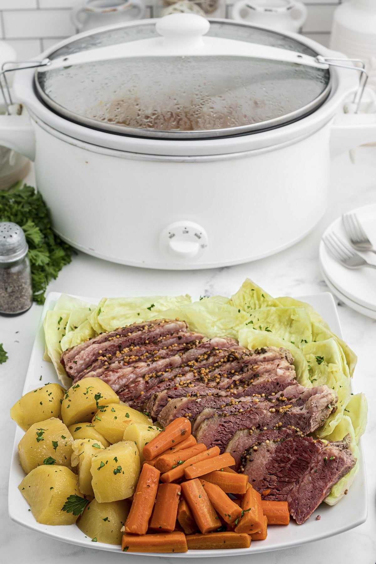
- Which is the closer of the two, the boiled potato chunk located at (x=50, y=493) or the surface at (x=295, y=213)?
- The boiled potato chunk located at (x=50, y=493) is closer.
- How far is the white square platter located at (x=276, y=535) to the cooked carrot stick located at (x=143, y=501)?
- Around 120 mm.
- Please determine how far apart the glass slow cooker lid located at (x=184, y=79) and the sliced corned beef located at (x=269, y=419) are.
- I'd say 397 mm.
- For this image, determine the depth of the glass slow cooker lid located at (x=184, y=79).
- 982 mm.
